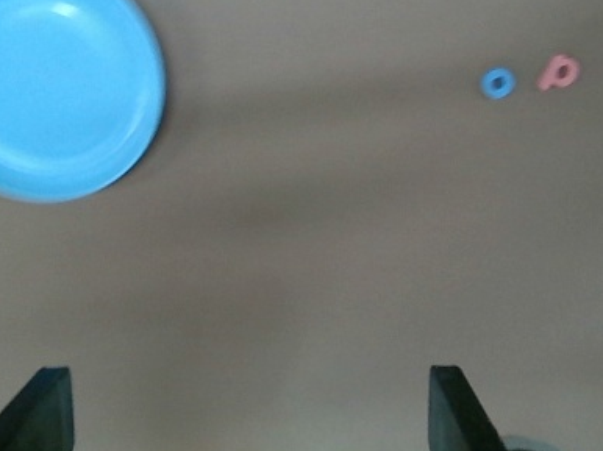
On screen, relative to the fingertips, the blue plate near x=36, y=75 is higher.
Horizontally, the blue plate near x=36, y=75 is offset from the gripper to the left.
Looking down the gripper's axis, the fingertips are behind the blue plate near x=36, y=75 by 334 millimetres.
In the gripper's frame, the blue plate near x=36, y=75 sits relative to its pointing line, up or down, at 94 millimetres up.
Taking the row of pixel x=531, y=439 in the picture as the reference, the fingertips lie above it.
